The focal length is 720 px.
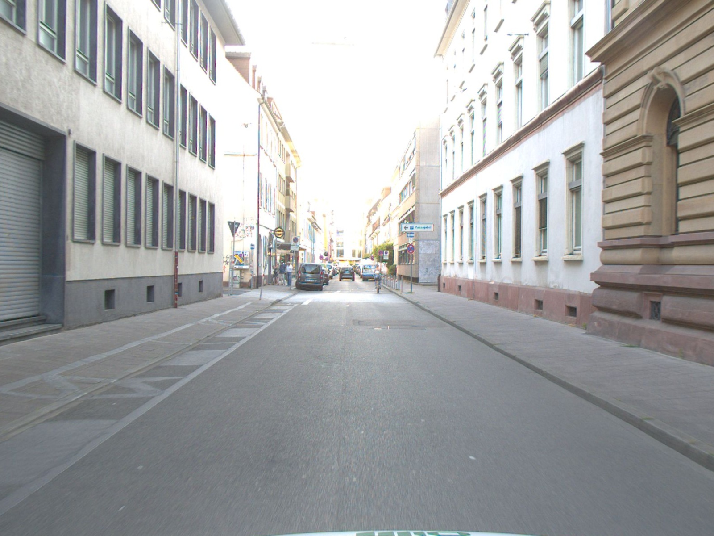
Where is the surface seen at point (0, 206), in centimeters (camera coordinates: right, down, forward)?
(-635, -105, 1300)

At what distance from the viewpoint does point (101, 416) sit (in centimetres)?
776

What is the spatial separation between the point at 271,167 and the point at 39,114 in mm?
40448

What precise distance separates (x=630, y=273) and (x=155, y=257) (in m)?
13.9

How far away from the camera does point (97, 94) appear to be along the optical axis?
1678 centimetres

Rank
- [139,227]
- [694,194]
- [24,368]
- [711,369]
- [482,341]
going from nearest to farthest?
[711,369], [24,368], [694,194], [482,341], [139,227]

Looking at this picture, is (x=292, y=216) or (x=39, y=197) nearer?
(x=39, y=197)

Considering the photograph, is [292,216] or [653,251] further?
[292,216]

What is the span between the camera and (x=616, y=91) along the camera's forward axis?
14.9m

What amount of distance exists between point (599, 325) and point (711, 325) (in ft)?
14.9

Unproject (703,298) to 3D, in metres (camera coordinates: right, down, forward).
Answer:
(5.34, 0.44, 10.97)

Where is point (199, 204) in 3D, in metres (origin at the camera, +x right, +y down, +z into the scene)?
(-6.10, -2.34, 27.99)

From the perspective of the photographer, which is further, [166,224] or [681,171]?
[166,224]

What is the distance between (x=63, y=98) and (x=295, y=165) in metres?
64.9

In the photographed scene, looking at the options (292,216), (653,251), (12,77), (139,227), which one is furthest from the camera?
(292,216)

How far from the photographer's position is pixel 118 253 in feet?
60.5

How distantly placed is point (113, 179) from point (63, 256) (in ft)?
13.1

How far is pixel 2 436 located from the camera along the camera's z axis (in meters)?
7.00

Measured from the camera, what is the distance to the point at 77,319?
15.7 metres

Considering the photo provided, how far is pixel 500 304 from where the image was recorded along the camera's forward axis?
26.8m

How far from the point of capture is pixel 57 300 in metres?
14.9

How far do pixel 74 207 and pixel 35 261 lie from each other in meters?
1.55

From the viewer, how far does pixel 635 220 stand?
13899 mm
